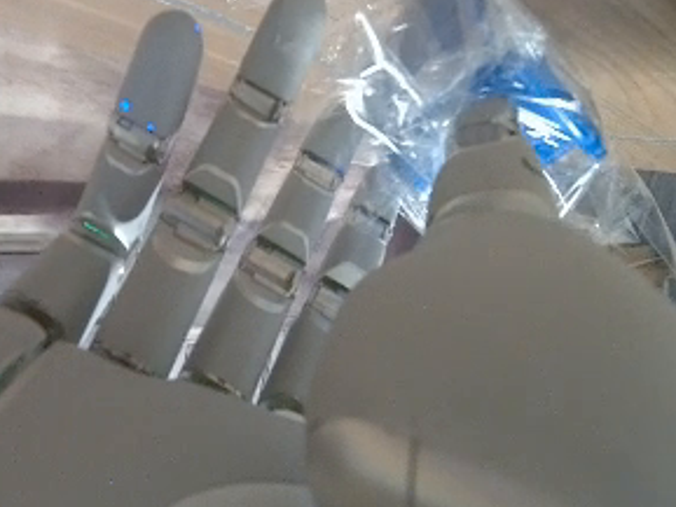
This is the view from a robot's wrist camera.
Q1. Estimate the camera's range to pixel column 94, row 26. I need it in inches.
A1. 15.5 in

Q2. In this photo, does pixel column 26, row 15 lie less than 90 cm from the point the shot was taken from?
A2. yes

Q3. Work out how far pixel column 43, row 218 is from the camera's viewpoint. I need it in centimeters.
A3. 48.7 cm

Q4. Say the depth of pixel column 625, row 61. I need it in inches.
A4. 11.6 in

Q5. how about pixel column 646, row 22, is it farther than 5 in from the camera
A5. yes

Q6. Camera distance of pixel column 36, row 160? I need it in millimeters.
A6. 480 mm

